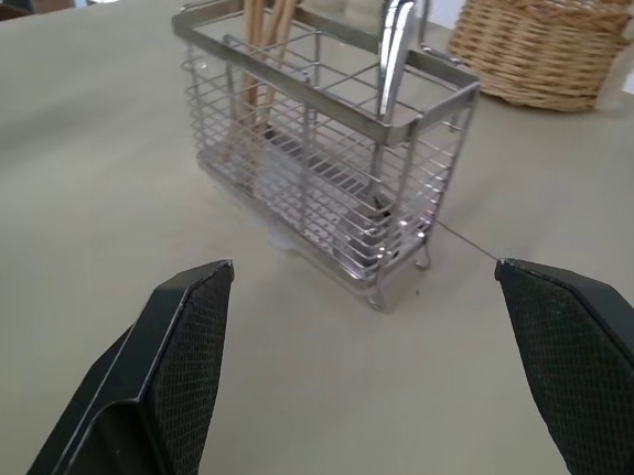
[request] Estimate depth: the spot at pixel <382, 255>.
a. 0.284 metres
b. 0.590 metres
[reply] a.
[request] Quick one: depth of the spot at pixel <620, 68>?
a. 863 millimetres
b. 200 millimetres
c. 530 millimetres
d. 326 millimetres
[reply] c.
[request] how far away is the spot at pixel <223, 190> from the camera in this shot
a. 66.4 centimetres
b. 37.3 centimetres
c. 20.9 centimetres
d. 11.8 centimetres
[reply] b.
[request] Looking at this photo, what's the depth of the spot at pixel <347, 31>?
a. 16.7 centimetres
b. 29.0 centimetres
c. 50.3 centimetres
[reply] b.
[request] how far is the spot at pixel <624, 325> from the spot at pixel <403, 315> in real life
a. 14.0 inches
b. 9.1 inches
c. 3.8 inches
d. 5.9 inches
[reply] b.
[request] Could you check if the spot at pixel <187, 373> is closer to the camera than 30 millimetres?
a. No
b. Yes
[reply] a.
